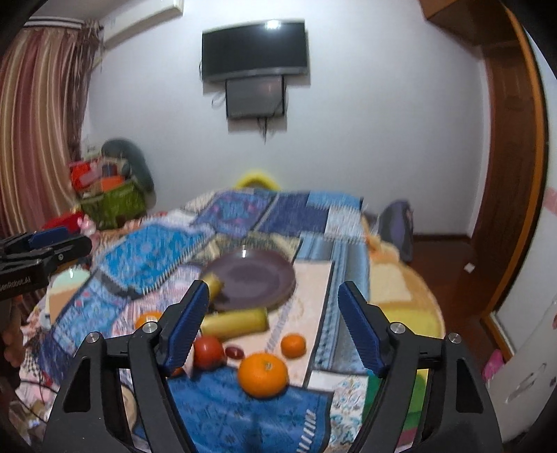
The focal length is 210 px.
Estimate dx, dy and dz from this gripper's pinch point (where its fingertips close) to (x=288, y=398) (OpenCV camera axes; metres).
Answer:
(0.020, 0.174, 0.081)

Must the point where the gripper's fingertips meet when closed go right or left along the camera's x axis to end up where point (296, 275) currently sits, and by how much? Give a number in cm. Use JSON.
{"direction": "right", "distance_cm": 4.9}

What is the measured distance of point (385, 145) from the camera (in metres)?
1.309

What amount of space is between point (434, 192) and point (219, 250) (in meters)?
1.761

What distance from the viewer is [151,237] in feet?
1.758

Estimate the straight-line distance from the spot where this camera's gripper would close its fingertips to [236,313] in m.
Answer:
0.210

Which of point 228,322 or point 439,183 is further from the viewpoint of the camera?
point 439,183

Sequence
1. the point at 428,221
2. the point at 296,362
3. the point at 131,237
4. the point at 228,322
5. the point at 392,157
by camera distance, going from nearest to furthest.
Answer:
1. the point at 296,362
2. the point at 228,322
3. the point at 131,237
4. the point at 392,157
5. the point at 428,221

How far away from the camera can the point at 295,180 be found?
150.7cm

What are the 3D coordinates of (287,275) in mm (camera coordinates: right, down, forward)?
(29, 88, 423)

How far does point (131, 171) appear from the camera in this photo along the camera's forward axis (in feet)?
4.620

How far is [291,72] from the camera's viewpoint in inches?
43.63

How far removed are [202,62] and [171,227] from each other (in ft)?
4.118

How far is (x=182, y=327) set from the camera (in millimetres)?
76

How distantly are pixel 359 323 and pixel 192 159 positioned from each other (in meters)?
1.653

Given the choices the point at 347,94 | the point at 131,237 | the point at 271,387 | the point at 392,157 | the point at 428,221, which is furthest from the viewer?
the point at 428,221

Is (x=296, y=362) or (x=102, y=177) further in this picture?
(x=102, y=177)

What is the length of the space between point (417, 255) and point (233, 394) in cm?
175.1

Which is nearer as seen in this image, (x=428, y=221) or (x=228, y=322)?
(x=228, y=322)

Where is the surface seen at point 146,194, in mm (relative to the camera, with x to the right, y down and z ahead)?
(-1099, -321, 1644)

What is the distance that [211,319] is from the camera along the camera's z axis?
0.946 feet

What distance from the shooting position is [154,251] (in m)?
0.483

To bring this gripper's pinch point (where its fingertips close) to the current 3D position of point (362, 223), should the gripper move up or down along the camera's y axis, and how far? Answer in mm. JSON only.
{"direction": "up", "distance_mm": 58}

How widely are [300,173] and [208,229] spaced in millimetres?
1045

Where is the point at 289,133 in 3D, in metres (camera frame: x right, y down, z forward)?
(0.115, -0.661, 1.361)

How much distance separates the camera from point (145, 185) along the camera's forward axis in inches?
59.29

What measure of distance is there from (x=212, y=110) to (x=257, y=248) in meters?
1.280
